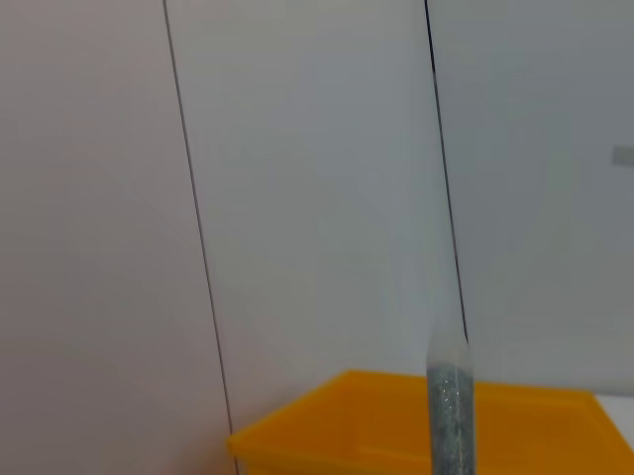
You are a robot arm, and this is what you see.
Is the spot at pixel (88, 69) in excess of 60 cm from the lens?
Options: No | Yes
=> No
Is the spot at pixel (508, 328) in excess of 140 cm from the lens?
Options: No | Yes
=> No
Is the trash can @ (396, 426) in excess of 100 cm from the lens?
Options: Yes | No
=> No
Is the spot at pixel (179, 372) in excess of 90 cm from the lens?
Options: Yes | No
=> No
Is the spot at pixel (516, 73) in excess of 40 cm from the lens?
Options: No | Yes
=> Yes
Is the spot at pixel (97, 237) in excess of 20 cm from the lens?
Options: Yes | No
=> Yes
